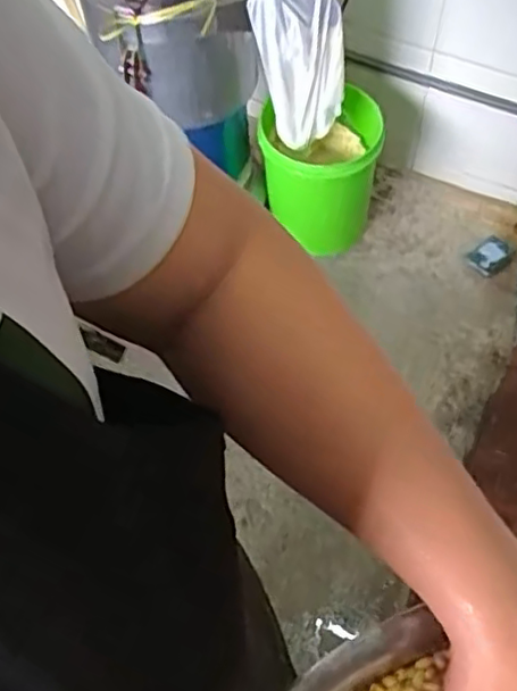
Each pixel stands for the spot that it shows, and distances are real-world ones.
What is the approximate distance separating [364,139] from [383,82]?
0.188 m

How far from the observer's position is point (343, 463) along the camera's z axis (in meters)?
0.376

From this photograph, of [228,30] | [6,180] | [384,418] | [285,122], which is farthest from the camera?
[285,122]

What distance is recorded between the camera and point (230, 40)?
4.758 feet

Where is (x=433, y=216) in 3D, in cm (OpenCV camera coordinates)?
(47.7, -34.7, 196.3)

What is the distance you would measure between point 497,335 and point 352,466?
4.684 ft

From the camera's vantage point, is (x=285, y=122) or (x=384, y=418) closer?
(x=384, y=418)

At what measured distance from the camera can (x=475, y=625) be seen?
35.2cm

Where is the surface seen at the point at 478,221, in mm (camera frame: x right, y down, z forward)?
(591, -330, 1924)

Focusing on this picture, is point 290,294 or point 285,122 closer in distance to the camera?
point 290,294

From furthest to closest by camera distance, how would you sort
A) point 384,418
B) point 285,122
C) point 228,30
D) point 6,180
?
point 285,122 → point 228,30 → point 384,418 → point 6,180

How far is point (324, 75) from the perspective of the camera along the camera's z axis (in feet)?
5.215

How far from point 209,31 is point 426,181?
2.698 feet

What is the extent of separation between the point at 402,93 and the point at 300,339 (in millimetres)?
1658

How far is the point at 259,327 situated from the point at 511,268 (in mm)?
1605

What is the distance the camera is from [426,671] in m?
0.406

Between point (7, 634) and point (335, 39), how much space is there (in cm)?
154.5

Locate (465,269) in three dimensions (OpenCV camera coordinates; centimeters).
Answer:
(53.5, -19.3, 184.6)

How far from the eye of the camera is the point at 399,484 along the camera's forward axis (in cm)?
36.6

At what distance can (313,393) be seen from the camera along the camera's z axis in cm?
37.4

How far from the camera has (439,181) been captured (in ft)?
6.554

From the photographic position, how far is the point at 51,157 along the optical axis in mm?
285

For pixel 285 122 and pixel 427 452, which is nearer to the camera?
pixel 427 452
